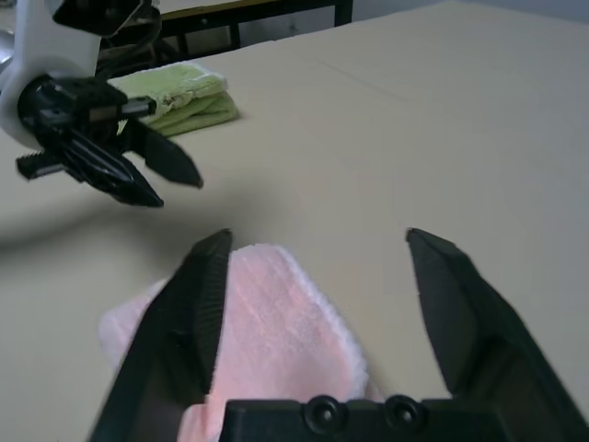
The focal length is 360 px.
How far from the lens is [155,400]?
0.076 metres

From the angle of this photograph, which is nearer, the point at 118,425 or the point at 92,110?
the point at 118,425

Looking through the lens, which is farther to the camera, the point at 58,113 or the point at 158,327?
the point at 58,113

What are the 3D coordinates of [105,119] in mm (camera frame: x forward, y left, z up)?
(257, 131, 72)

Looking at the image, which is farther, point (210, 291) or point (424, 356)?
point (424, 356)

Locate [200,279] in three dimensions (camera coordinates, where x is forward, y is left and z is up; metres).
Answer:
(0.100, 0.025, -0.016)

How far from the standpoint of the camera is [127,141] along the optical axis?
282 millimetres

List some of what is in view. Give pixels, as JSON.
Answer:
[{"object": "towel", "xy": [266, 312]}]

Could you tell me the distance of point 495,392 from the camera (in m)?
0.083

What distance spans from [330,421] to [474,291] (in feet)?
0.172

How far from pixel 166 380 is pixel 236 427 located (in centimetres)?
2.7

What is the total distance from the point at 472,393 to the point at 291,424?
53 millimetres

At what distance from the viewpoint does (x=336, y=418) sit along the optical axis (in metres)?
0.063

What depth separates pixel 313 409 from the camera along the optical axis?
0.065 m

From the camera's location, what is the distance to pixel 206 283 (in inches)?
4.00

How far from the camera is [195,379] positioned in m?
0.094

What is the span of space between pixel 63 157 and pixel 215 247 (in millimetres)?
193

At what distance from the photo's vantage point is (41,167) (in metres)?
0.247
